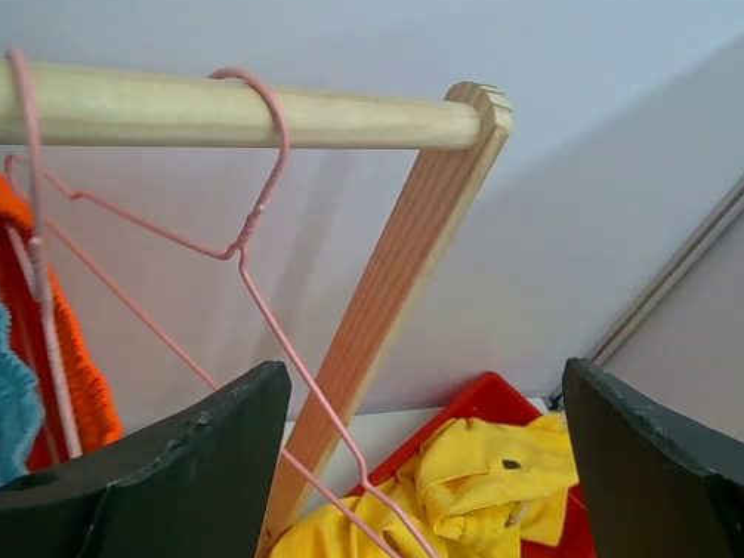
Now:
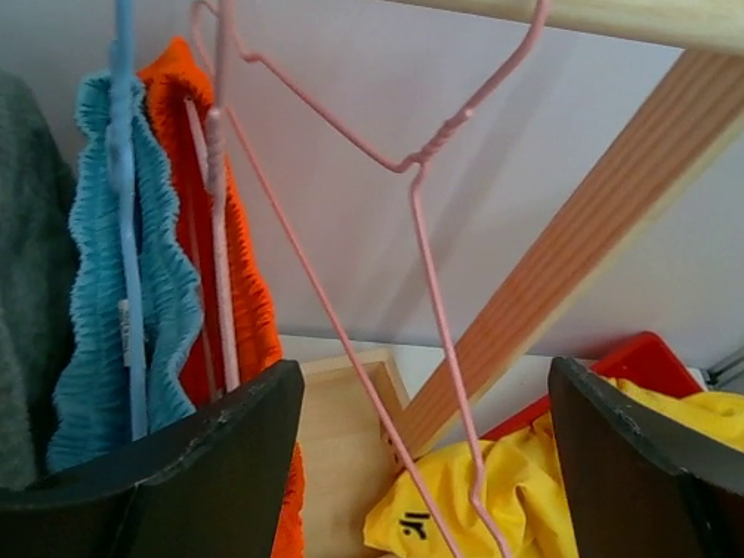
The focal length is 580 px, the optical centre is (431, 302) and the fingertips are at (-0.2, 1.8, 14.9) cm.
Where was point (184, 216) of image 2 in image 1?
[16, 327]
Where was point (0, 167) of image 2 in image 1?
out of view
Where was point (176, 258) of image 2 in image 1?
[12, 364]
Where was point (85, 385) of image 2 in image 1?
out of view
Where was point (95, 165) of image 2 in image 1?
out of view
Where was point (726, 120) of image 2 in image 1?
[457, 195]
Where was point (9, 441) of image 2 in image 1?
out of view
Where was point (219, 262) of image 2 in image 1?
[53, 362]
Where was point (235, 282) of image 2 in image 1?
[72, 377]
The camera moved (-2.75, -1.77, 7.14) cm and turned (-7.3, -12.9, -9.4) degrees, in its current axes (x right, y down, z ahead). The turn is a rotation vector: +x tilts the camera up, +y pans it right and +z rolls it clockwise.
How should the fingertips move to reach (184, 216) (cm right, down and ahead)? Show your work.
In image 1: (16, 327)
Lens distortion: small
Without the rotation = (16, 327) rotated by (7.3, 12.9, 9.4) degrees = (192, 204)
Disparity in y = 204 - 216 = -12 px
Pixels from centre = 204 - 302 = -98 px
Depth = (focal length * move down - pixels from centre * move ahead) / disparity = (580 * (-1.77) - (-98) * 7.14) / (-12) = (-1026.6 - (-699.72)) / (-12) = -326.88 / (-12) = 27.2 cm
Right of the camera = (x - centre x) * depth / focal length = (184 - 431) * 27.2 / 580 = -11.6 cm
Down from the camera = (y - centre y) * depth / focal length = (216 - 302) * 27.2 / 580 = -4.0 cm
Offset = (right, down, depth) - fingertips = (-11.6, -4.0, 27.2) - (-0.2, 1.8, 14.9) = (-11.4, -5.8, 12.3) cm
Between the fingers? no
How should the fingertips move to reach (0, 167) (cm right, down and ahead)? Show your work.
In image 1: out of view, so can't triangulate
Estimated depth ~ 22.7 cm
Right of the camera ~ -17.1 cm
Down from the camera ~ -5.3 cm
Offset = (right, down, depth) - fingertips = (-17.1, -5.3, 22.7) - (-0.2, 1.8, 14.9) = (-16.9, -7.1, 7.8) cm
Between the fingers? no
